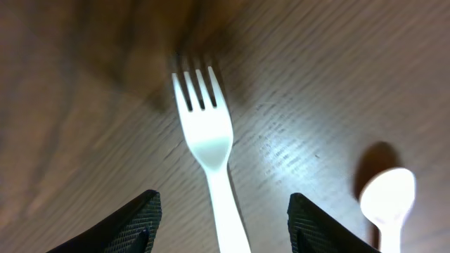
TCP correction for the fork (centimeters; positive means left and down) = 0.8, -2.1
the fork depth from viewpoint (centimeters) = 11.8
lateral gap from the gripper to the white plastic utensil at x=388, y=194 (centimeters; count left as positive) = -10.4
jaw tips to the white plastic utensil at x=388, y=194 forward along the approach axis (centimeters) = 4.0
